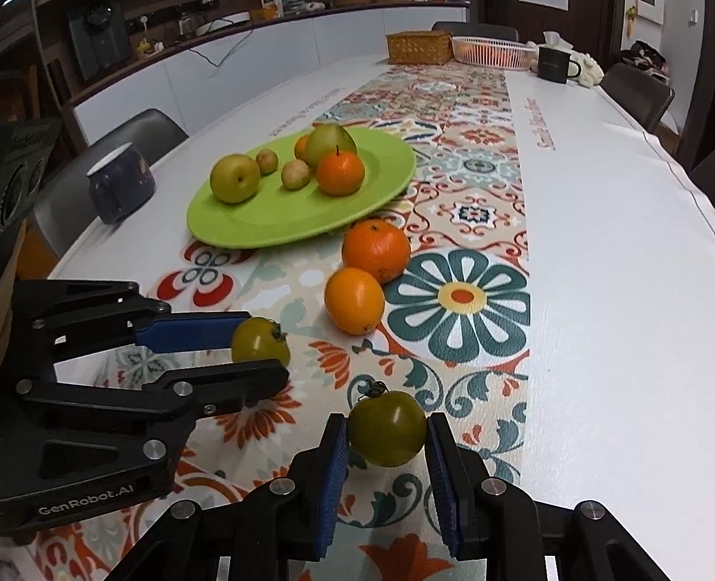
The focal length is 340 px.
**Question:** What is the depth value of point [432, 241] in cm? Tell me briefly.
**Answer:** About 23.6 centimetres from the camera.

**Question:** what is distance between point [360, 495] and point [347, 114]
Use cm. Tell me briefly.
**Answer:** Best guess: 49.9 centimetres.

**Question:** how far away is point [533, 227] from the camera in this shot
Use cm. Tell me briefly.
**Answer:** Maybe 23.6 centimetres.

**Question:** At what distance from the camera does point [347, 114] appear in cm? Tell me briefly.
**Answer:** Roughly 47.1 centimetres.

**Question:** Let me know the depth of point [360, 462]. Use cm. Tell me briefly.
**Answer:** Estimated at 14.0 centimetres.

